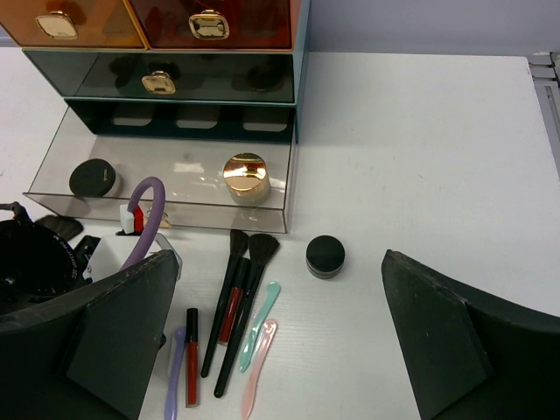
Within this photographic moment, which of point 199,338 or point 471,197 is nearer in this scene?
point 199,338

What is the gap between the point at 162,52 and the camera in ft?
1.260

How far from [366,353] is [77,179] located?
434 mm

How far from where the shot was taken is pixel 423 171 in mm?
472

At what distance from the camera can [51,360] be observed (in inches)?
2.76

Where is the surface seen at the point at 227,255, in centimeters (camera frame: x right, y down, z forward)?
(-6.4, 5.9, 44.3)

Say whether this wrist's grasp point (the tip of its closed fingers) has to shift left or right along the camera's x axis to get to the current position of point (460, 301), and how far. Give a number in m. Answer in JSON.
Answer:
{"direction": "right", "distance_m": 0.046}

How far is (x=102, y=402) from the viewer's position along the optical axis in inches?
3.52

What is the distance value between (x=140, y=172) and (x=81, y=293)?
1.465ft

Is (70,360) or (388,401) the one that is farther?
(388,401)

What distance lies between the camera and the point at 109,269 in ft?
0.855

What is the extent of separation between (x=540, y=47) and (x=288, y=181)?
49.3cm

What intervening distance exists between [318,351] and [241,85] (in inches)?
12.67

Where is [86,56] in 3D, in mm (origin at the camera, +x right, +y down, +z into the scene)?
(-224, -179, 401)

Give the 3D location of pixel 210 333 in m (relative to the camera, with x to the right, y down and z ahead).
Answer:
(-0.077, 0.146, 0.401)

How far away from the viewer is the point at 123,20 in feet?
1.161

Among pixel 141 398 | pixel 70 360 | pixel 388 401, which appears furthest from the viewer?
pixel 388 401

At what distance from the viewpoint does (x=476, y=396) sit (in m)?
0.076

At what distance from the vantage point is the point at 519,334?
0.203 ft

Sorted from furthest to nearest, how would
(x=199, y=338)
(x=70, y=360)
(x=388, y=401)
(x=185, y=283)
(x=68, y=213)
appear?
(x=68, y=213)
(x=185, y=283)
(x=199, y=338)
(x=388, y=401)
(x=70, y=360)

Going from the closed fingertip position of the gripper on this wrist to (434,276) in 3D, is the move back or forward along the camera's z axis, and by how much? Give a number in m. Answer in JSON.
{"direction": "back", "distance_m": 0.044}

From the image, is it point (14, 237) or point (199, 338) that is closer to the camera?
point (14, 237)

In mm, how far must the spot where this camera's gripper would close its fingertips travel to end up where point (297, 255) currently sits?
288

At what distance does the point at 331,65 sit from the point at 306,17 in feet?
0.349

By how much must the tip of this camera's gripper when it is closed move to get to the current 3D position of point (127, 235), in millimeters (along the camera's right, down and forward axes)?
(-121, 1, 130)

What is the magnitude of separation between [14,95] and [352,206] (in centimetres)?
61.7

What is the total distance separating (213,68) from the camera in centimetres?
39.7
